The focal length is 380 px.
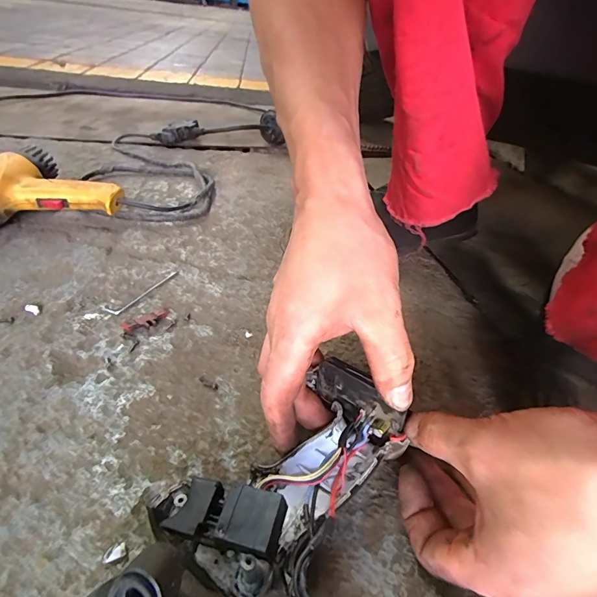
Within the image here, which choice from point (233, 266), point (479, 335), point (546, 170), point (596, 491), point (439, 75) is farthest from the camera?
point (546, 170)

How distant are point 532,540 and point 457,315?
0.930 ft

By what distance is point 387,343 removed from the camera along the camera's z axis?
0.21 m

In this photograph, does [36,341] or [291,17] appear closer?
[291,17]

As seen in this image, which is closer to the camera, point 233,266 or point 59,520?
point 59,520

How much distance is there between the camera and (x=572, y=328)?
228 mm

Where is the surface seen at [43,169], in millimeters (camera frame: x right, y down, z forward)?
(-332, -168, 489)

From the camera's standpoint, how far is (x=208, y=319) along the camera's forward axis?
35.9 cm

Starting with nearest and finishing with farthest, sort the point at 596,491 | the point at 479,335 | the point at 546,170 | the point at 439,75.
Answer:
1. the point at 596,491
2. the point at 439,75
3. the point at 479,335
4. the point at 546,170

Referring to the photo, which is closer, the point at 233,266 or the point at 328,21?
the point at 328,21

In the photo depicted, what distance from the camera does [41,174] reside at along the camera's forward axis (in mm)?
477

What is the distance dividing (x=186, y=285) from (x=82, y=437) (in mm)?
184

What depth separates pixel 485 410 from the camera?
29.9 cm

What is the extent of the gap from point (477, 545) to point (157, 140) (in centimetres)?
85.4

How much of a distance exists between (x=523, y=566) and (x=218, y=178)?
653mm

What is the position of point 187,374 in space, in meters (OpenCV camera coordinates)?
(-0.090, 0.062, 0.305)

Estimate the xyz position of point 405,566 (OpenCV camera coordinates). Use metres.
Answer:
(0.059, 0.148, 0.208)

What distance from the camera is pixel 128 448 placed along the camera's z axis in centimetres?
25.1

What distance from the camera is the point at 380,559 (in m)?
0.21

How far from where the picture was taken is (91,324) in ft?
1.12

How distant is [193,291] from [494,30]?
33.6 cm

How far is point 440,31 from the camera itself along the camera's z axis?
0.23 metres

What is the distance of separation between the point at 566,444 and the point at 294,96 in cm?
23.6
